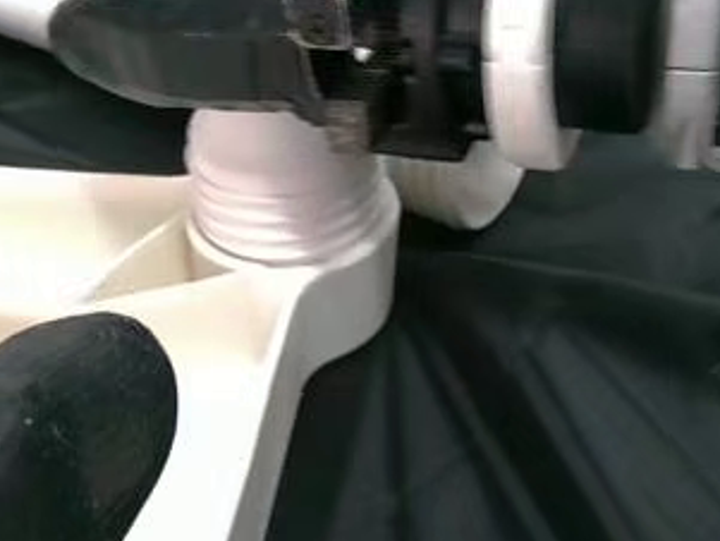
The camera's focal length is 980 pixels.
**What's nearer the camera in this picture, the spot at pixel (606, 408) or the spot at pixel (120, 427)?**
spot at pixel (120, 427)

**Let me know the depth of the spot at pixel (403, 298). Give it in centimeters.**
26.0

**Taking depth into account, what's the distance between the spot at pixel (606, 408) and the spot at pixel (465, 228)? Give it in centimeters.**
7.4

